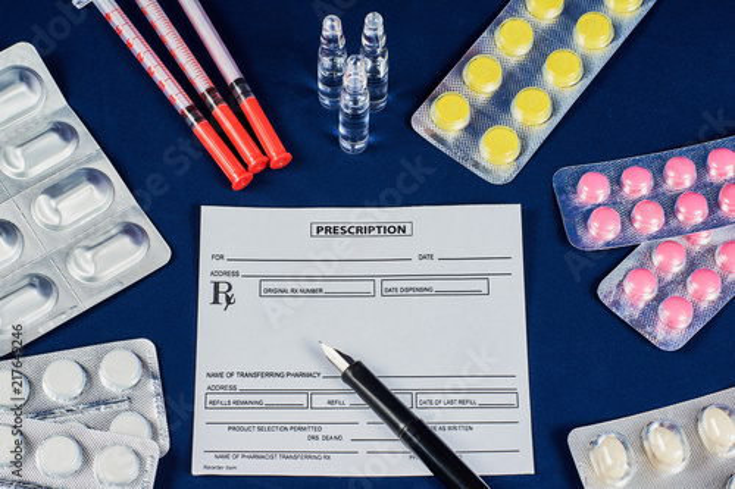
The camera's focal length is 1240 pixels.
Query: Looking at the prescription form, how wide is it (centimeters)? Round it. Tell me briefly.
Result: Something like 10 centimeters.
